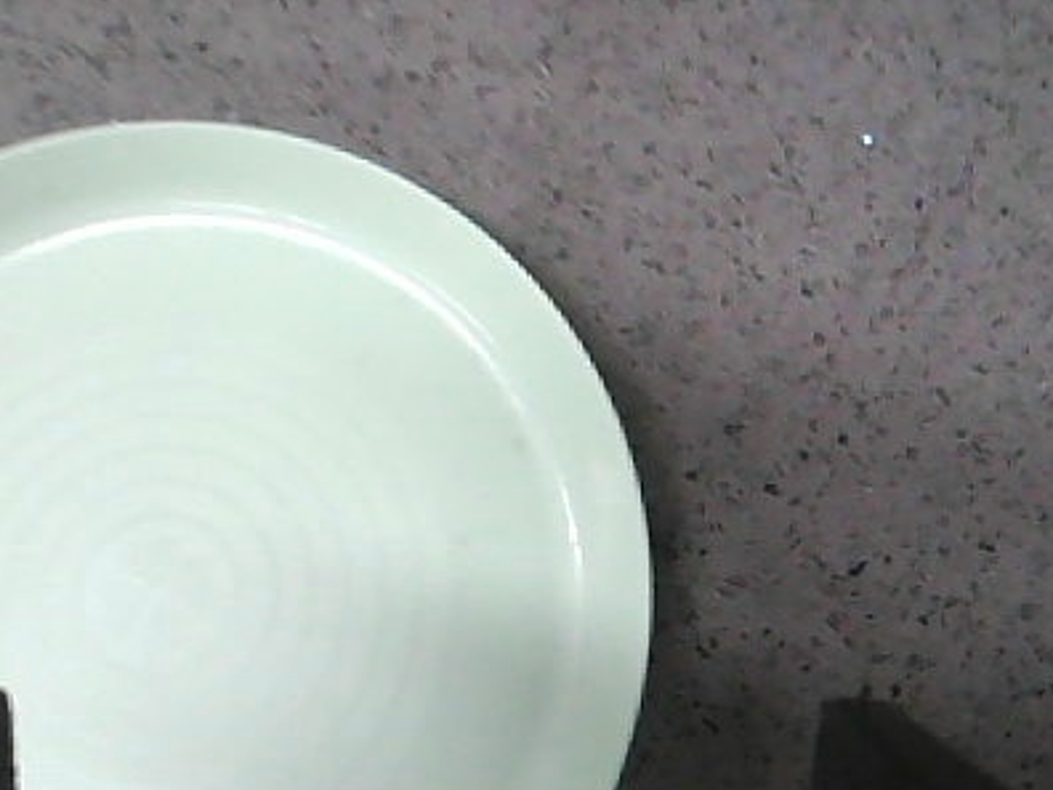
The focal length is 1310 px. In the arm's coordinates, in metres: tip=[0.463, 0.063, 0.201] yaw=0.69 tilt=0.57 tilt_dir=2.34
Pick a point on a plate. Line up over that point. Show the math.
Plate: at (136, 613)
Going straight down, the gripper lands at: (446, 747)
Gap right in the picture: about -0.063 m
Gap up in the picture: about 0.026 m
Picture right, in the arm's axes = (cos(yaw), sin(yaw)) = (cos(0.69), sin(0.69)) = (0.771, 0.637)
Picture up, in the arm's axes = (-sin(yaw), cos(yaw)) = (-0.637, 0.771)
Move = gap right * picture right + gap up * picture up = -0.063 * (0.771, 0.637) + 0.026 * (-0.637, 0.771) = (-0.065, -0.020) m
Goal = tip + move = (0.463, 0.063) + (-0.065, -0.020) = (0.398, 0.043) m
Length of the move = sqrt((-0.065)^2 + (-0.020)^2) = 0.068 m
Lined up to begin with (within 0.02 m)? 0.068 >= 0.02, so no
